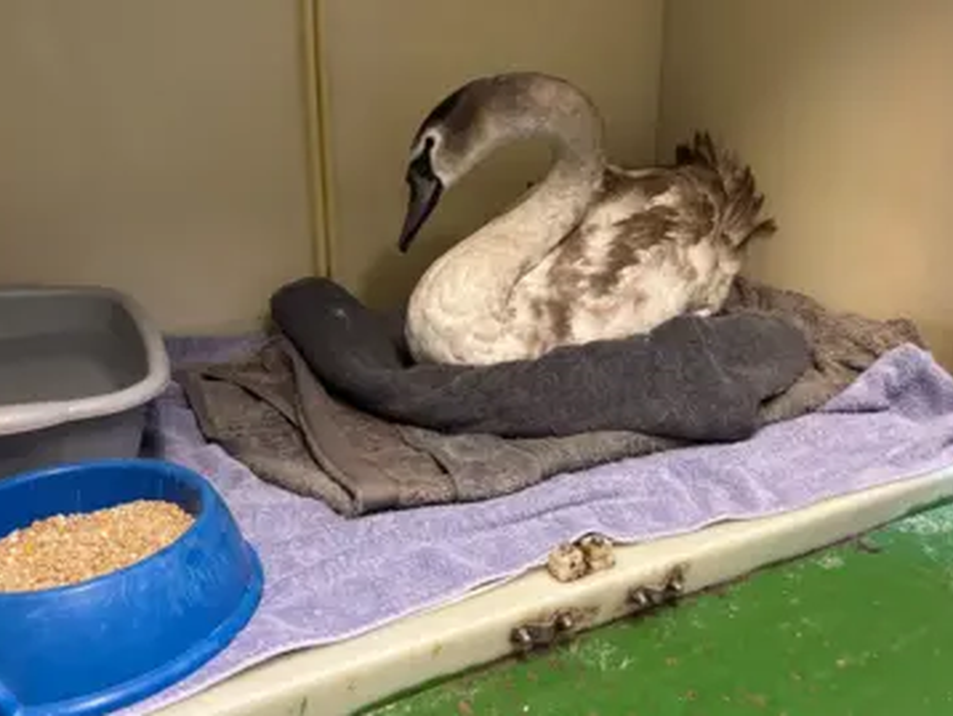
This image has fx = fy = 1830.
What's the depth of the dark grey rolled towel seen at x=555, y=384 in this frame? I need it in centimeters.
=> roughly 196.1cm
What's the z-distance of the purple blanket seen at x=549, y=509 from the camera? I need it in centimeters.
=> roughly 182.9cm
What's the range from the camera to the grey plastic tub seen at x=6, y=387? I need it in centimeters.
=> roughly 203.8cm
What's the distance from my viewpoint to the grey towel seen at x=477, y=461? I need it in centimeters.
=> roughly 189.6cm
